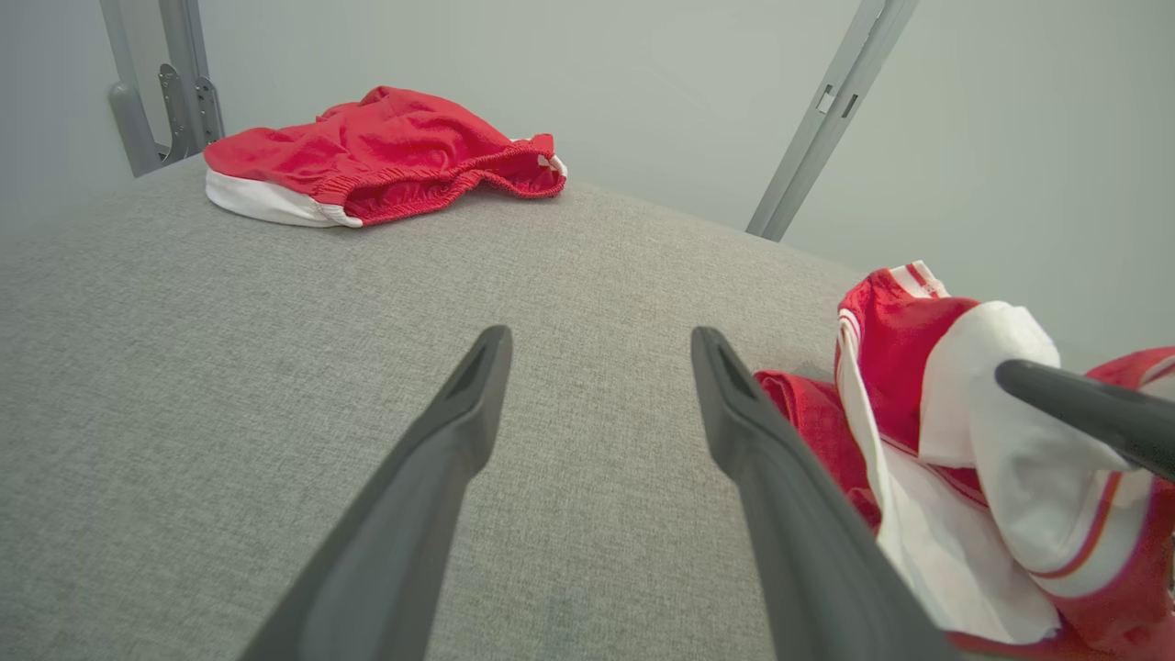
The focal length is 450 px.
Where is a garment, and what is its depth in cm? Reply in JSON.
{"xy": [401, 182], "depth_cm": 29.9}
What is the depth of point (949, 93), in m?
0.579
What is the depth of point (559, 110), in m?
0.663
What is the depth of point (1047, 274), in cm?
70.0
